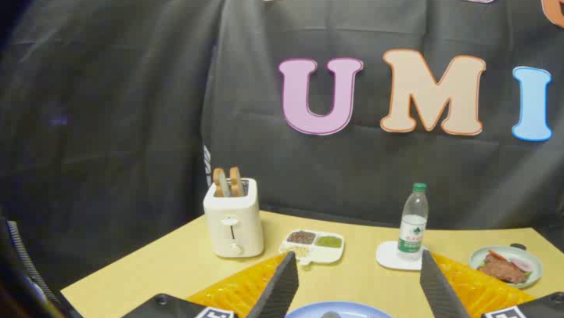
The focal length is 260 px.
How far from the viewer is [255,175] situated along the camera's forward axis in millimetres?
1028

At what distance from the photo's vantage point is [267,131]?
975mm

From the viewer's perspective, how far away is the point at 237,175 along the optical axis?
62.9cm

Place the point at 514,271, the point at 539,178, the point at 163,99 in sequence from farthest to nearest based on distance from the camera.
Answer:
the point at 163,99 → the point at 539,178 → the point at 514,271

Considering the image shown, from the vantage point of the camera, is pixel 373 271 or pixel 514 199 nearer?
pixel 373 271

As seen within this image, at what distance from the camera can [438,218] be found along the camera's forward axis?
2.487 feet

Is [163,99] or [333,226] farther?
[163,99]

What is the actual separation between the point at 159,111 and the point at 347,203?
80.4cm

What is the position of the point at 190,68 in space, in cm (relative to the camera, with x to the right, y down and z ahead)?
(-39.7, -39.8, 93.6)

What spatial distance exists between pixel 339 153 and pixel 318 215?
282 millimetres

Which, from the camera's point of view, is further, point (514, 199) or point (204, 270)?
point (514, 199)

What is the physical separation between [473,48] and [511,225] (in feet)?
2.511

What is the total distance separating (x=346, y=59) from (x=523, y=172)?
78.7 centimetres

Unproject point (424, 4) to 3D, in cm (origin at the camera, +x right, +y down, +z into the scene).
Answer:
(45.3, -65.5, 65.8)

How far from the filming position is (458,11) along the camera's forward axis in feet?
2.001

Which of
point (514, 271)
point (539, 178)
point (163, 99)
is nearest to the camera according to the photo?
point (514, 271)

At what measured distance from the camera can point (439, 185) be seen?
743mm

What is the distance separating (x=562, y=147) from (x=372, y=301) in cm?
86.7

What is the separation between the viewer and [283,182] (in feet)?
3.223

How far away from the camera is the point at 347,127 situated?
0.850m

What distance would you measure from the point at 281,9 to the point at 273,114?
19.95 inches

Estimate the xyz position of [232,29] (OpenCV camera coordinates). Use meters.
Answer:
(-0.250, -0.598, 0.936)

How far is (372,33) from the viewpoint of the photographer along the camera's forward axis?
76.1cm
